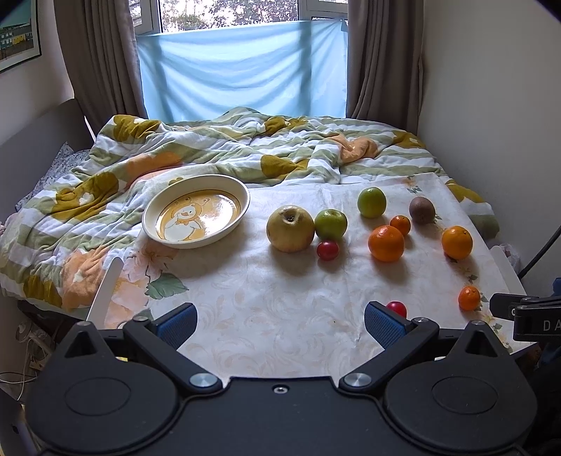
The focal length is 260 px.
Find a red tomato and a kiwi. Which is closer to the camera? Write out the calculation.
Red tomato: at (328, 249), depth ≈ 36.2 cm
Kiwi: at (421, 209), depth ≈ 40.4 cm
Depths: 36.2 < 40.4
Closer: red tomato
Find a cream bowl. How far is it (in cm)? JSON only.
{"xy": [221, 184], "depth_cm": 48.7}
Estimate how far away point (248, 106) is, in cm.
144.3
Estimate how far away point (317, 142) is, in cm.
100.3
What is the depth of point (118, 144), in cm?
94.6
